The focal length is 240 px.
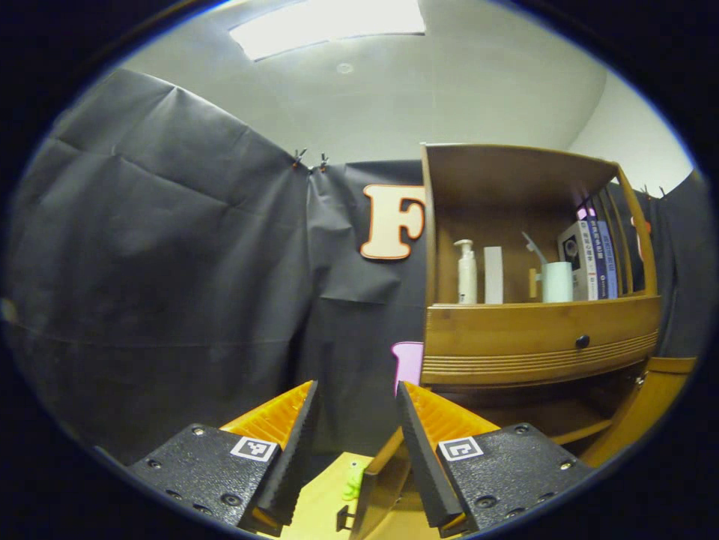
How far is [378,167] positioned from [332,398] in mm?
969

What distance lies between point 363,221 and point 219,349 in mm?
641

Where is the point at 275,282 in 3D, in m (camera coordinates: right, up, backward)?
(-0.215, -0.036, -0.590)

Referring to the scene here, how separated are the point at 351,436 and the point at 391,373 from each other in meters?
0.319

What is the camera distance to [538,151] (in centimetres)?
37.2

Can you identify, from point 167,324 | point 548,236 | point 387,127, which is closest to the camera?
point 167,324

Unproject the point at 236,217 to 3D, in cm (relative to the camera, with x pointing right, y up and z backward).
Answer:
(-29.9, 14.5, -51.6)

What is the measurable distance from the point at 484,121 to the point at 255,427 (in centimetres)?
147.7

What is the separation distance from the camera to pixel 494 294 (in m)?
0.557

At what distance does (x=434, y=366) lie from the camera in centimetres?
32.1

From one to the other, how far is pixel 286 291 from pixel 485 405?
0.686 metres

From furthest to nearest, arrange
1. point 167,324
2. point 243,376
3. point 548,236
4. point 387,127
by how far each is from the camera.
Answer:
point 387,127, point 548,236, point 243,376, point 167,324

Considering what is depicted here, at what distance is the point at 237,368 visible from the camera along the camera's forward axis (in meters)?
0.427

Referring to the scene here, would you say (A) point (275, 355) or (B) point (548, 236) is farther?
(B) point (548, 236)

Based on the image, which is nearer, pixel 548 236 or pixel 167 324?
pixel 167 324

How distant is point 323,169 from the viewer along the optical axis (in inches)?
36.31

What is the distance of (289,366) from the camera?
0.620 metres

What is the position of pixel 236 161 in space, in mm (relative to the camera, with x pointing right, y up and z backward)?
(-326, 327, -516)

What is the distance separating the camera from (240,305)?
475 millimetres

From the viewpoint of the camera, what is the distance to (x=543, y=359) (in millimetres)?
259

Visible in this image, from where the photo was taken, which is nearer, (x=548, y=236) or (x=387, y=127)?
(x=548, y=236)

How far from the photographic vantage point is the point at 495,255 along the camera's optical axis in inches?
22.41

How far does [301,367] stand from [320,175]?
2.682 ft
